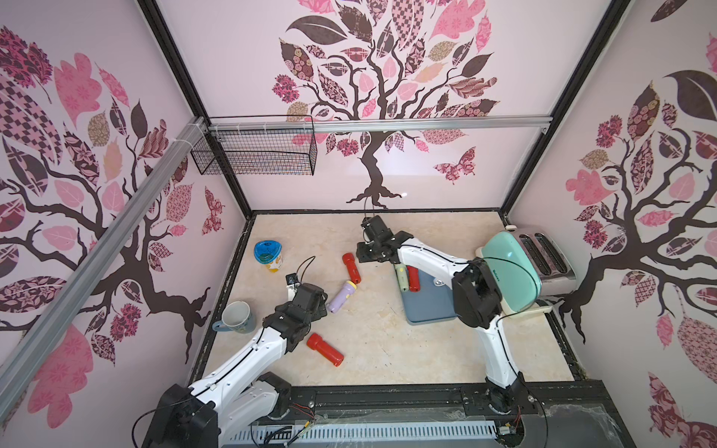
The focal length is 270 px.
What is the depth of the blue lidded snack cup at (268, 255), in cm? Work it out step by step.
Endpoints: (268, 239), (268, 271)
True size ~ 12.0 cm
Apparent size = 271 - 239 = 32 px
Depth = focal length * true size / apparent size = 270 * 12.0 / 32 = 101.2 cm
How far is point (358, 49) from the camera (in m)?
0.791
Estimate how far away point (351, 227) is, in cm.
118.0
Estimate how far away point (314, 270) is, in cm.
104.8
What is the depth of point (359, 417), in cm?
73.3
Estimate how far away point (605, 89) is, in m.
0.834
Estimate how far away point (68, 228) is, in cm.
52.3
